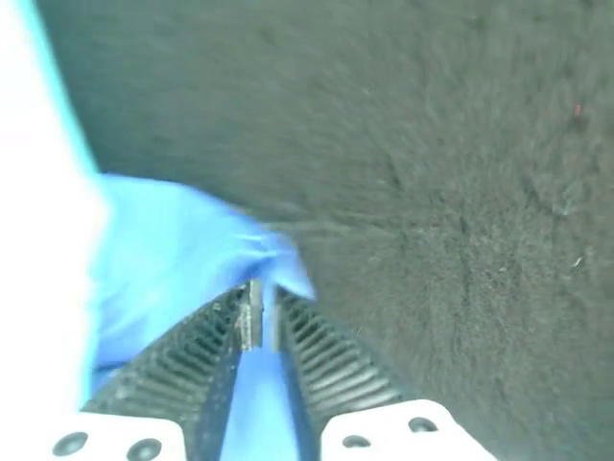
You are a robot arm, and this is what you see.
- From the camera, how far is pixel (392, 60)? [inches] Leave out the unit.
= 5.7
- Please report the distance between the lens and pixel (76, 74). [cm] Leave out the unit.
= 14.4
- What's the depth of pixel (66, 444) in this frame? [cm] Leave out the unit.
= 7.0
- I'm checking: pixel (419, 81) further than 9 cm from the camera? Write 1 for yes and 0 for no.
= 1
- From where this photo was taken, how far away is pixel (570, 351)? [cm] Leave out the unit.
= 15.7
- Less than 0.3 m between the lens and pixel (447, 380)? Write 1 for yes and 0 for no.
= 1
